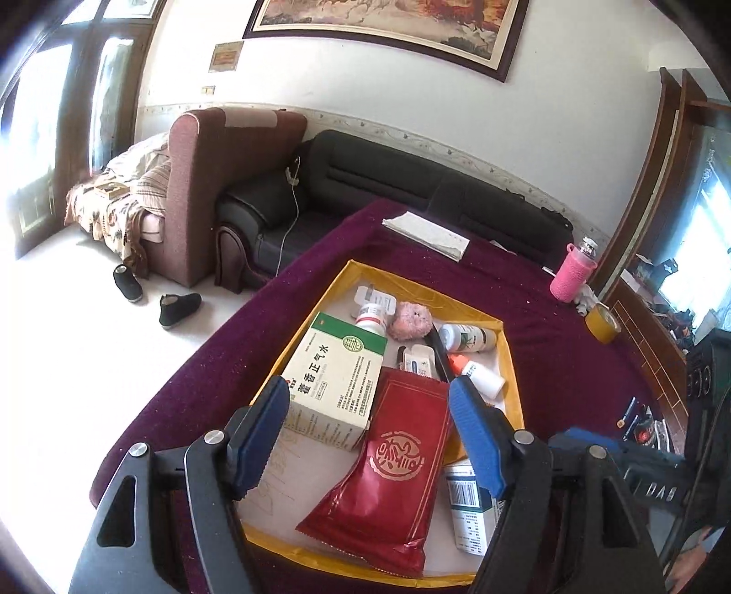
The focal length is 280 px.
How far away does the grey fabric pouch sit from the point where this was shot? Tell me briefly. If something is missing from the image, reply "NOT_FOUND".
NOT_FOUND
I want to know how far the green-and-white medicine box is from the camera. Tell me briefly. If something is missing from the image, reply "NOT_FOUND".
It's 19.7 centimetres away.
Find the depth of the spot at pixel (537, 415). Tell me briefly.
That's 28.3 centimetres.
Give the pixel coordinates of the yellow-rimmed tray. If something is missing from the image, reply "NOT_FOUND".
(507, 368)
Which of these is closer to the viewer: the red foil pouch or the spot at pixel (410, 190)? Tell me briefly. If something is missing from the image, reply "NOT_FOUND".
Going with the red foil pouch.
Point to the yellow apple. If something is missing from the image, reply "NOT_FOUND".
NOT_FOUND
